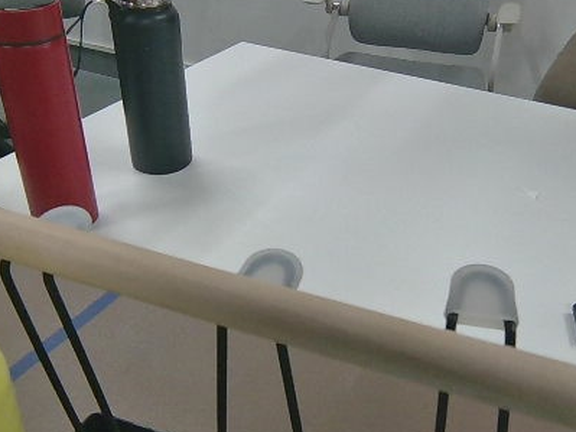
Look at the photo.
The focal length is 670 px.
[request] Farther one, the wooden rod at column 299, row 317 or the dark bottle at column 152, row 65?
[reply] the dark bottle
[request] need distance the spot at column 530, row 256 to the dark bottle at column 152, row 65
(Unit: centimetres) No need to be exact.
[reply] 44 cm
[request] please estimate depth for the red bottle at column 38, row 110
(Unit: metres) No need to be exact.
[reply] 0.61 m
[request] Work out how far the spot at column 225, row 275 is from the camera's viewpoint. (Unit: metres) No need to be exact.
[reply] 0.17 m
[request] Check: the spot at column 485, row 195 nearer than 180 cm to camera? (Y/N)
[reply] Y
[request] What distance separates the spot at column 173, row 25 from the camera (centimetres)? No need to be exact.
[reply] 72 cm
